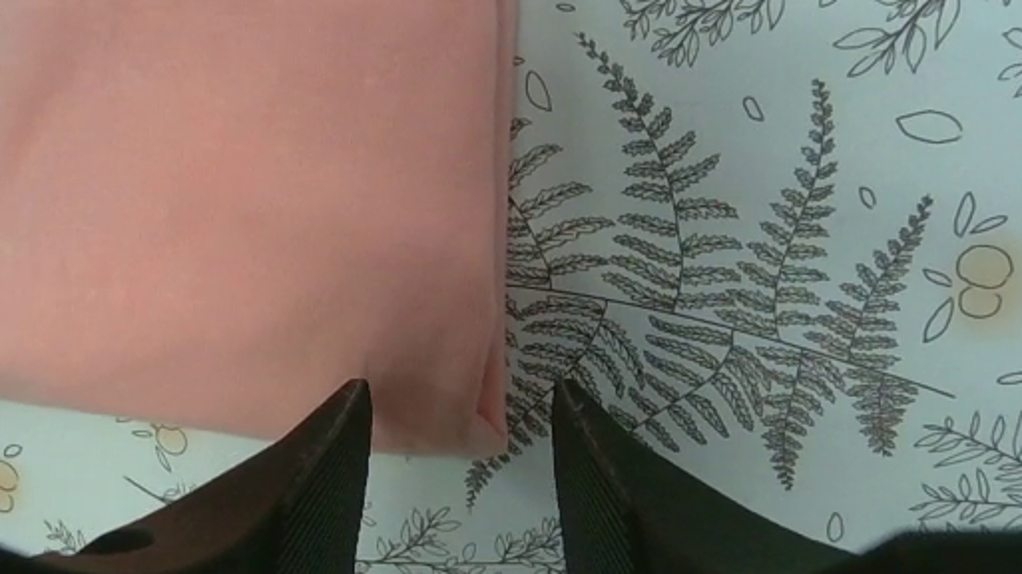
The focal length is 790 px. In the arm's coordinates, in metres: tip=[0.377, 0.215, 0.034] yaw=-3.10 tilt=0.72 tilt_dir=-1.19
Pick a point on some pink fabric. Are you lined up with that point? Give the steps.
Pink fabric: at (172, 62)
Spot straight below the gripper: (473, 381)
Gap right in the image ≈ -0.056 m
Gap up in the image ≈ 0.061 m
Image right, in the arm's axes = (cos(yaw), sin(yaw)) = (cos(-3.10), sin(-3.10)) = (-0.999, -0.042)
Image up, in the arm's axes = (-sin(yaw), cos(yaw)) = (0.042, -0.999)
Move = gap right × image right + gap up × image up = -0.056 × (-0.999, -0.042) + 0.061 × (0.042, -0.999) = (0.059, -0.059) m
Target = tip + move = (0.377, 0.215) + (0.059, -0.059) = (0.436, 0.156) m
Distance to move = √(0.059² + (-0.059)²) = 0.083 m
Lined up (within 0.02 m)? 0.083 ≥ 0.02, so no
